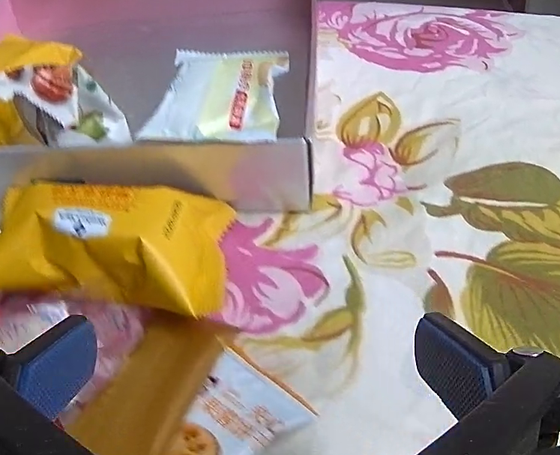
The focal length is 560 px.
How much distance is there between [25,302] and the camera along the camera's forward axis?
22.0 centimetres

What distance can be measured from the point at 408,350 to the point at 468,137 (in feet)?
0.440

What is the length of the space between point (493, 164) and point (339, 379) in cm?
14.6

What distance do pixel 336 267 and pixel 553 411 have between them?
17.2cm

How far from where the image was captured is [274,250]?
260 millimetres

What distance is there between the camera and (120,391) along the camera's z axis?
0.619 ft

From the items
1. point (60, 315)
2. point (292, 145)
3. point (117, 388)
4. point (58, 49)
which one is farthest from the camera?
point (58, 49)

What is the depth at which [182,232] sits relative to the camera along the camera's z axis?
0.748 feet

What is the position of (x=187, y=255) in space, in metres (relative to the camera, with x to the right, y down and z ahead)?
(-0.037, 0.011, 0.223)

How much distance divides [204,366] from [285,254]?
0.237 ft

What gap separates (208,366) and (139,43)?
0.265 m

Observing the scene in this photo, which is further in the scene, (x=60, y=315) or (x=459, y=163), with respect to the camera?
(x=459, y=163)

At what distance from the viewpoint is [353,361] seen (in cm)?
22.2

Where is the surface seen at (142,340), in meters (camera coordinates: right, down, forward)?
(-0.053, 0.044, 0.208)

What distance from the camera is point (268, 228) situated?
26.7 centimetres

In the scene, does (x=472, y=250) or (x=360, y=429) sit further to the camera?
(x=472, y=250)

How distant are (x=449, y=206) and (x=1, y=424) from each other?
0.238 meters

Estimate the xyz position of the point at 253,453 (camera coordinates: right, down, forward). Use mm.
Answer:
(-9, 80, 187)

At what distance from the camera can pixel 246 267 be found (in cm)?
25.4

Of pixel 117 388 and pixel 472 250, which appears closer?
pixel 117 388

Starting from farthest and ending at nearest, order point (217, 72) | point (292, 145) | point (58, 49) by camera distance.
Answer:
1. point (58, 49)
2. point (217, 72)
3. point (292, 145)

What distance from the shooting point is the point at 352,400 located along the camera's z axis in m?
0.211

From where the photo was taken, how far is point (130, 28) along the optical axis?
395 mm
